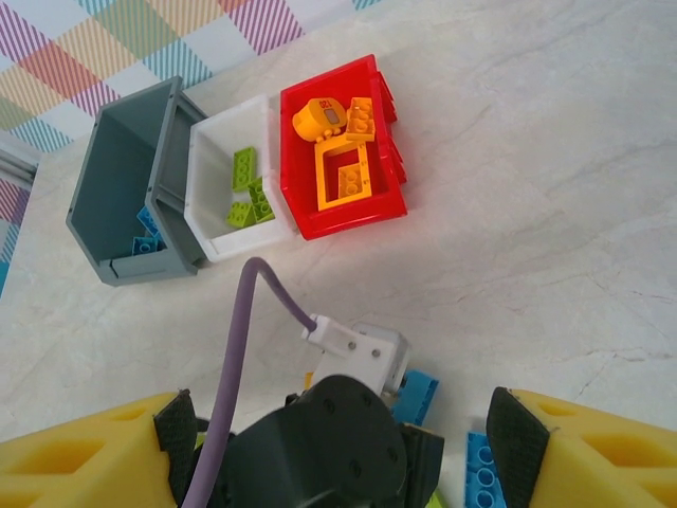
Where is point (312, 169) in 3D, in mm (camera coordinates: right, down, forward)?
(-25, -101, 490)

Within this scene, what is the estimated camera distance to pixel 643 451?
67 millimetres

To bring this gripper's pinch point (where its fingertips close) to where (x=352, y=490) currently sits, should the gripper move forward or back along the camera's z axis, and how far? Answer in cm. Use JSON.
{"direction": "forward", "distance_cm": 6.6}

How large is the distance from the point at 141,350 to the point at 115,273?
4.28 inches

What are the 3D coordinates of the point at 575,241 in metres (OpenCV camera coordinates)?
(0.220, -0.012, 0.375)

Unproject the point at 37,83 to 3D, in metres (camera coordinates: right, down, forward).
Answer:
(-0.505, -0.294, 0.702)

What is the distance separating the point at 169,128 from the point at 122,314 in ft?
0.905

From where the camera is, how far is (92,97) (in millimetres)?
737

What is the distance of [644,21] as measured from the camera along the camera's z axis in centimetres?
42.0

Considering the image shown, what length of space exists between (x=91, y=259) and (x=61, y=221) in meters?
0.272

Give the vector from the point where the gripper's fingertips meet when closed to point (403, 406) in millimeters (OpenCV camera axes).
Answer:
(59, 96, 266)

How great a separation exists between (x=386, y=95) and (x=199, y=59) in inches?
15.32

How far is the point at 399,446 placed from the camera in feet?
0.639

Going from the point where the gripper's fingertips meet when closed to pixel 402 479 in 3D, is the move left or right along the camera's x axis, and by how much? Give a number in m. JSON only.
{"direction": "right", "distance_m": 0.029}

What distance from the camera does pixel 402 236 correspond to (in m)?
0.450

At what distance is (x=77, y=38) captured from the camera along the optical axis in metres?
0.634

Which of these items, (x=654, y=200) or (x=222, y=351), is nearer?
(x=654, y=200)

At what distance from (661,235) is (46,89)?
90.1 cm

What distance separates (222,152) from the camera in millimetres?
581

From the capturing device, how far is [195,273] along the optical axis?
0.518 m

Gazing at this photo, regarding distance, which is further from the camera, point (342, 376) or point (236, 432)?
point (236, 432)

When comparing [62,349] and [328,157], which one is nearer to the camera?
[328,157]

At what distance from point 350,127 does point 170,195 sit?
0.226m

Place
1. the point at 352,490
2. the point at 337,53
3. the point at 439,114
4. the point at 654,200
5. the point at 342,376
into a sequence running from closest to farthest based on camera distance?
the point at 352,490, the point at 342,376, the point at 654,200, the point at 439,114, the point at 337,53

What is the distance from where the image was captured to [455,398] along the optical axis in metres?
0.372

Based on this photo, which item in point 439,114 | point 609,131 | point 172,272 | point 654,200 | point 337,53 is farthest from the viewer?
point 337,53

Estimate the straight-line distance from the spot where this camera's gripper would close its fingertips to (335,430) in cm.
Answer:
8.8
